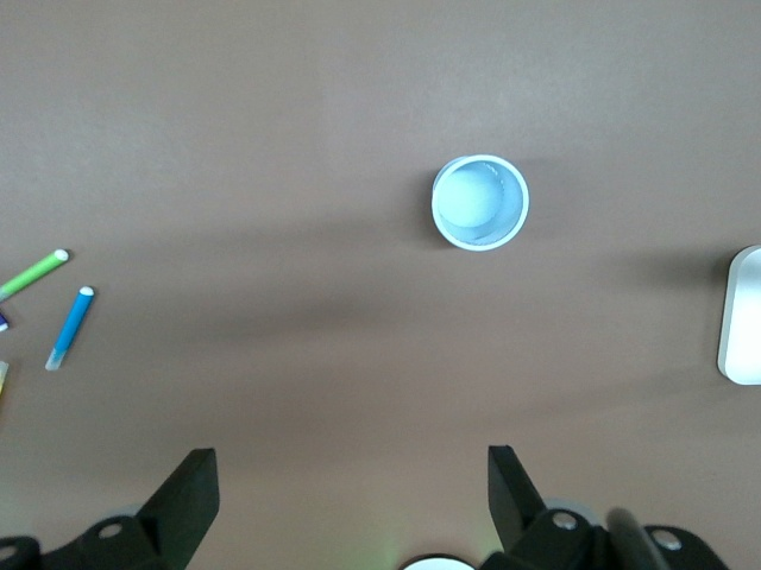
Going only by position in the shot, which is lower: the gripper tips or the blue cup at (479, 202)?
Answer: The gripper tips.
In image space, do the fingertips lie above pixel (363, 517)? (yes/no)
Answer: Yes.
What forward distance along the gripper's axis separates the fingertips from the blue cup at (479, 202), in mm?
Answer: 368mm.
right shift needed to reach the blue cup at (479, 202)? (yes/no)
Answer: Yes.
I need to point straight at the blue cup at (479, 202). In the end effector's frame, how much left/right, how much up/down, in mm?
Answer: Right by 123mm; up by 113mm.
